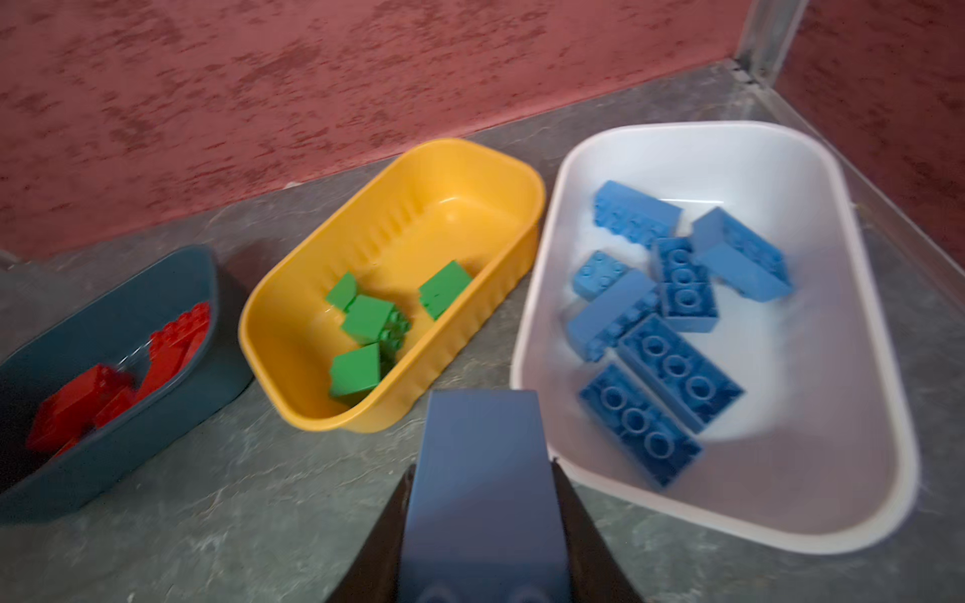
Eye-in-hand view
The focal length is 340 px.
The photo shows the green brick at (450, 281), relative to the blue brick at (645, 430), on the left.
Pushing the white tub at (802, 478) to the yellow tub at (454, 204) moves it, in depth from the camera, farther
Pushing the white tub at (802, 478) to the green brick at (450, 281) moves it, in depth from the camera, farther
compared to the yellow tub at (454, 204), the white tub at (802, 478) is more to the right in this shot.
